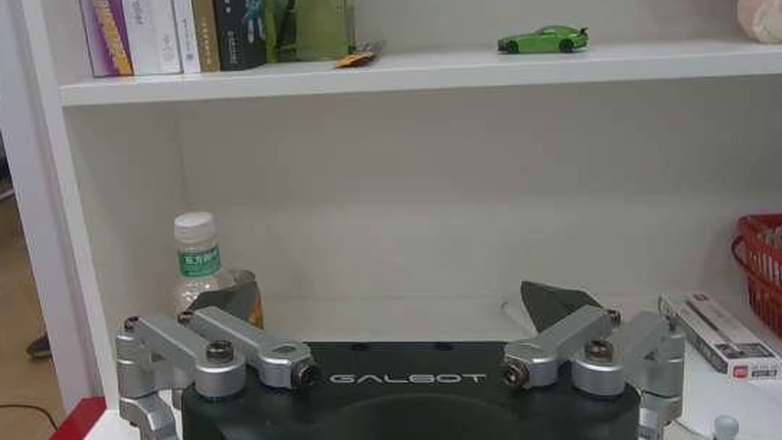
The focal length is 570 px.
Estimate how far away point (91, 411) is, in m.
0.85
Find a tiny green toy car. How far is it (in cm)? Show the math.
Location: (545, 41)
Endpoints: (499, 39), (588, 39)
Size in pixels = 588 - 499 = 89 px
Actual size ≈ 8.1 cm
Depth = focal length × actual size / size in pixels = 570 × 8.1 / 89 = 51.9 cm
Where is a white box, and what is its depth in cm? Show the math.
Location: (719, 332)
Endpoints: (668, 295), (768, 380)
Size in pixels = √((768 - 668)² + (380 - 295)²) = 131 px
Actual size ≈ 14.2 cm
Depth = focal length × actual size / size in pixels = 570 × 14.2 / 131 = 61.8 cm
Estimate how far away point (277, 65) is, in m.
0.57
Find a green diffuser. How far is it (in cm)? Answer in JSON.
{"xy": [308, 10], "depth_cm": 58.1}
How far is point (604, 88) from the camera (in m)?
0.70
